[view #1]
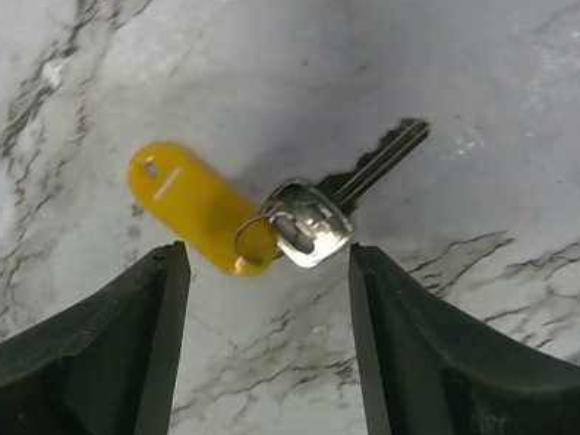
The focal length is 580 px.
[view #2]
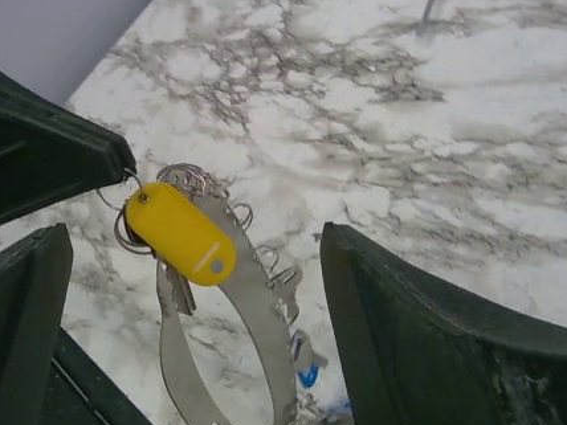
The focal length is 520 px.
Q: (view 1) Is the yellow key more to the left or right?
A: left
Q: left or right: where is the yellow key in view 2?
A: left
